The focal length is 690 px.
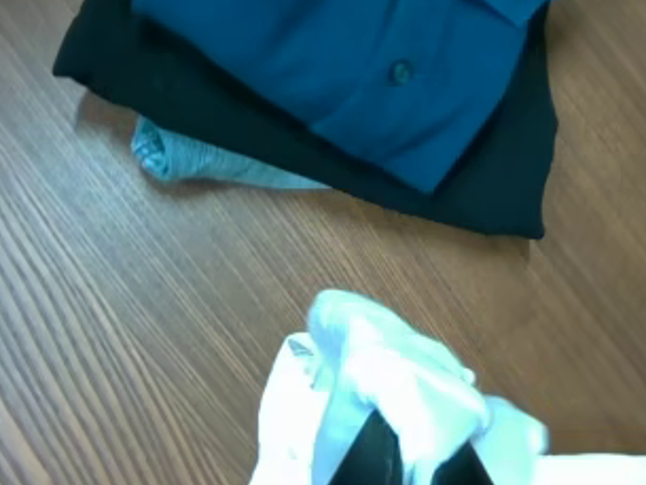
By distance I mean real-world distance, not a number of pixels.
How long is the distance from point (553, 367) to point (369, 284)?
140 mm

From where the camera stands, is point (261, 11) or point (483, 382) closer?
point (261, 11)

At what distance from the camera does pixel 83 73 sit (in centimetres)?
37.5

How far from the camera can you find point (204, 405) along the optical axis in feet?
1.376

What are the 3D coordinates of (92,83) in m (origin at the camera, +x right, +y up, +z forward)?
(-0.120, 0.085, 0.378)

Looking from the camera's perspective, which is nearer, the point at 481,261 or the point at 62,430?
the point at 62,430

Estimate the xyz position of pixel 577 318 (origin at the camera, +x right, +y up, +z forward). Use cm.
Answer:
(17.8, -5.4, 46.7)

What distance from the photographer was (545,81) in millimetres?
424

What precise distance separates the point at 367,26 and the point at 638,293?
0.284m

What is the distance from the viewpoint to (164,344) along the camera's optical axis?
0.421m

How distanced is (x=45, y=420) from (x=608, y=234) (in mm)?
381

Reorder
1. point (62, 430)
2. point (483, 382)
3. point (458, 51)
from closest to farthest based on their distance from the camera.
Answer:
point (458, 51), point (62, 430), point (483, 382)

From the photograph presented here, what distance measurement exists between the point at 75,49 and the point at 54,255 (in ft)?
0.392

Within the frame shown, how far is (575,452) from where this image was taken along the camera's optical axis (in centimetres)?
45.3

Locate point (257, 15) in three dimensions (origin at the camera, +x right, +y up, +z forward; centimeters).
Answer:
(-3.1, 11.1, 33.7)

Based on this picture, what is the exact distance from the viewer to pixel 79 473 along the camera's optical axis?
40.4cm

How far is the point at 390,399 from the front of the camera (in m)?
0.093

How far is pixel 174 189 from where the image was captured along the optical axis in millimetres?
435

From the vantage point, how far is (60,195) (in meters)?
0.424

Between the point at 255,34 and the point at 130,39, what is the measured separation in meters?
0.069

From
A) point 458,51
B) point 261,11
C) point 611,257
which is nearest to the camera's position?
point 261,11

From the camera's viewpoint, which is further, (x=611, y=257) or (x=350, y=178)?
(x=611, y=257)

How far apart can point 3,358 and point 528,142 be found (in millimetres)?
327
